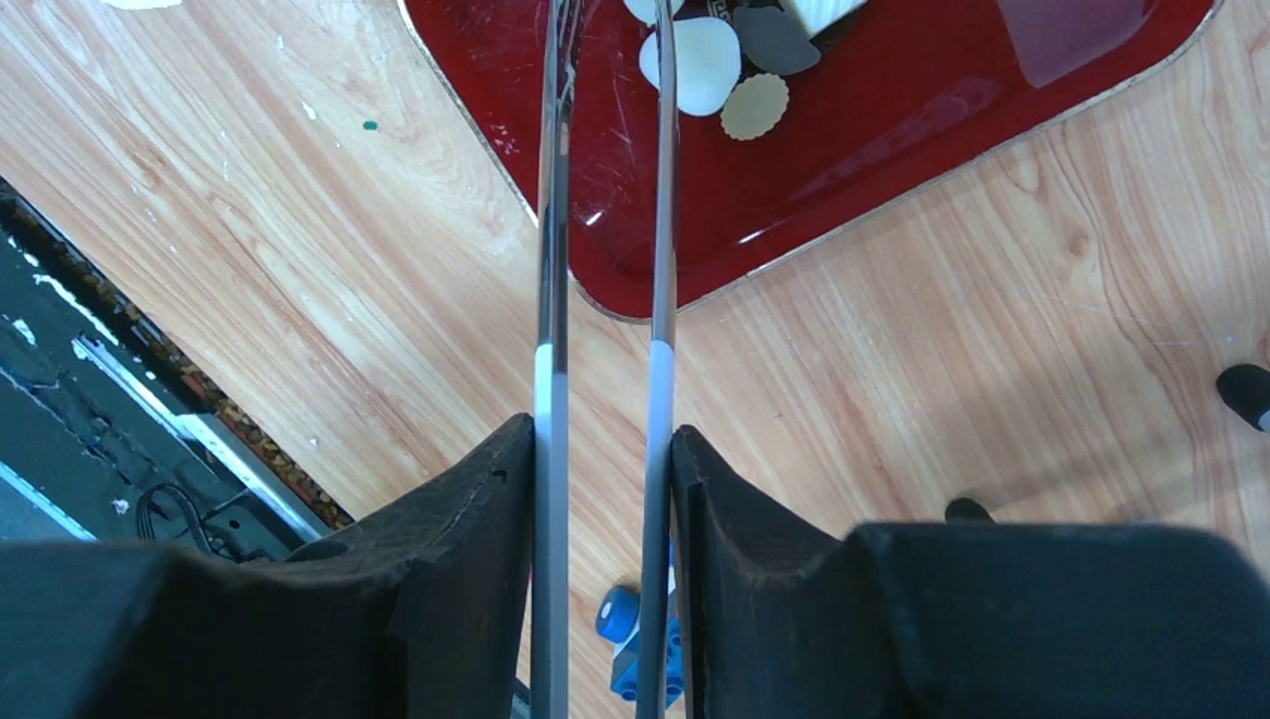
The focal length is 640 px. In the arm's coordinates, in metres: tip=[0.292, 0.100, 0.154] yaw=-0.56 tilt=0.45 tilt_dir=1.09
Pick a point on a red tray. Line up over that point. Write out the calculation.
Red tray: at (945, 75)
Going straight down, the gripper lands at: (629, 264)
Error right in the image ≈ 0.117 m
Error up in the image ≈ 0.073 m
Image right, in the arm's axes = (cos(yaw), sin(yaw)) = (cos(-0.56), sin(-0.56)) = (0.847, -0.531)
Image up, in the arm's axes = (-sin(yaw), cos(yaw)) = (0.531, 0.847)
Move = error right * image right + error up * image up = 0.117 * (0.847, -0.531) + 0.073 * (0.531, 0.847) = (0.138, 0.000) m
New position = tip + move = (0.292, 0.100) + (0.138, 0.000) = (0.430, 0.100) m
Length of the move = sqrt(0.138^2 + 0.000^2) = 0.138 m
Lined up already (within 0.02 m)? 0.138 >= 0.02, so no
